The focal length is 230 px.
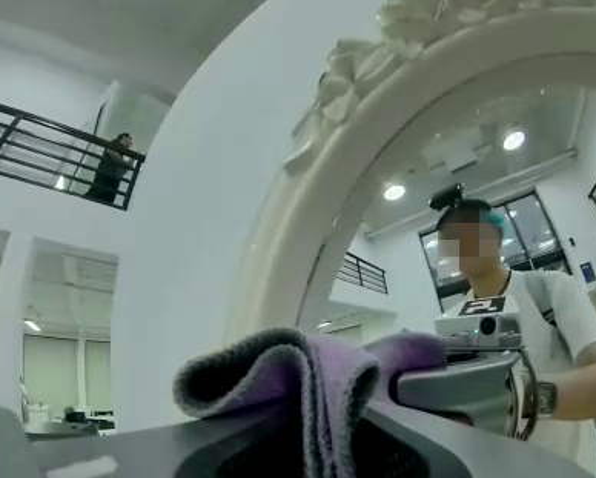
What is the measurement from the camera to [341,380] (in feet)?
0.241

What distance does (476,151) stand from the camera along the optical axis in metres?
4.176

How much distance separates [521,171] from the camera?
417.5 cm

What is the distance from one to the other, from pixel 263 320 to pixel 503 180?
6752 millimetres

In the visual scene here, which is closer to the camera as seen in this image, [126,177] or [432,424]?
[432,424]

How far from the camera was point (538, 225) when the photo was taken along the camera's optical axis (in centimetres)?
396.8

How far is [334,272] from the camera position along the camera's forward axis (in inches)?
7.00

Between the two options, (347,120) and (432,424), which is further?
(347,120)

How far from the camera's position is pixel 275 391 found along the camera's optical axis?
8.2 centimetres

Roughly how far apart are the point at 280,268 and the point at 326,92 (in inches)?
4.87

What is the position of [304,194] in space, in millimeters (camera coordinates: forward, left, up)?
(153, -4, 29)

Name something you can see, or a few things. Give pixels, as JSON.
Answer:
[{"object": "cloth", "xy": [301, 378]}]

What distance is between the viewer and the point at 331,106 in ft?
0.493

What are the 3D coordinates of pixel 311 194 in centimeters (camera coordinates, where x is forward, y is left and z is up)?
(15.3, -0.8, 2.9)

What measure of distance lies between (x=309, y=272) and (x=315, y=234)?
0.027m

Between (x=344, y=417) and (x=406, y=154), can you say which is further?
(x=406, y=154)

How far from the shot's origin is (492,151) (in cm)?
407.0

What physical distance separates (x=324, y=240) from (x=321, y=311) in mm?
59
